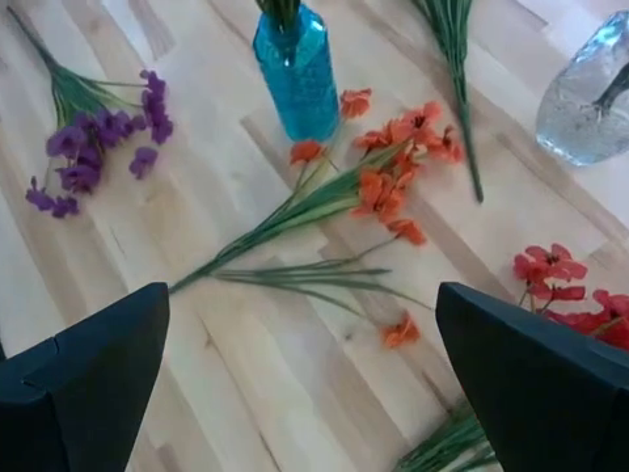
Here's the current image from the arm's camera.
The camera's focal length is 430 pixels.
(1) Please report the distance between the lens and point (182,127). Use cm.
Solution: 42.7 cm.
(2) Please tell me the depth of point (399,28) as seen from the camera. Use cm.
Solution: 42.3 cm.
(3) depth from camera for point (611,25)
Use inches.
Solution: 11.2 in.
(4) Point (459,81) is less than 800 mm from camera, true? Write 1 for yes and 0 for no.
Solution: 1
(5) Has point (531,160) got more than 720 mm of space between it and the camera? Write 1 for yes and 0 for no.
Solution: 0
